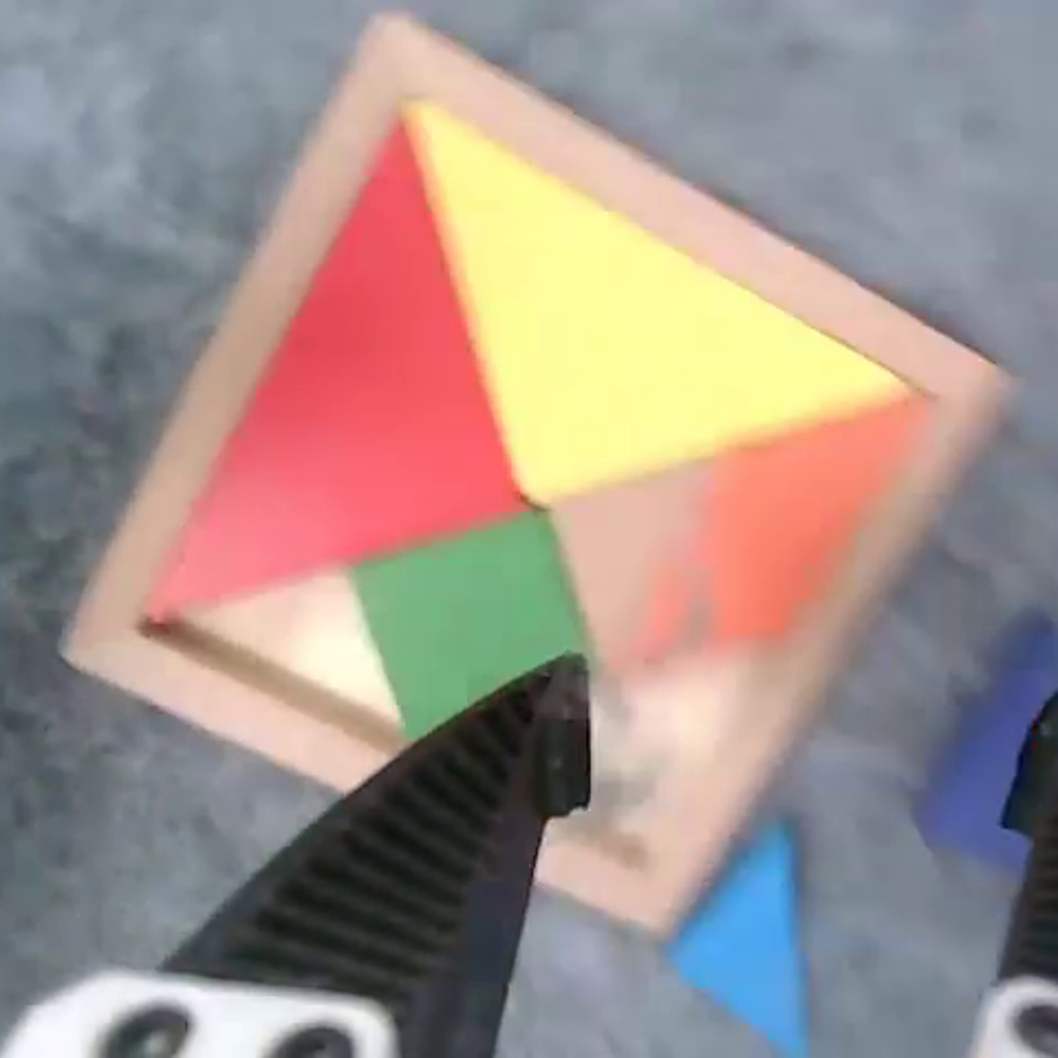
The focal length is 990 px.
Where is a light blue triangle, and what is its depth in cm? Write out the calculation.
Position in the image: (741, 931)
Edges: (668, 950), (796, 940)
Span in the image = √((796 - 668)² + (950 - 940)²) = 128 px
True span ≈ 2.6 cm
Distance = focal length · true span / span in the image = 990 · 2.6 / 128 = 20.1 cm
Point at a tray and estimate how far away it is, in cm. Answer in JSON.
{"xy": [228, 351], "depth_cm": 17.1}
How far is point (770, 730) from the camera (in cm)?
18.4
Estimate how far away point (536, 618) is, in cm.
17.8
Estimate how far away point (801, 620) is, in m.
0.180
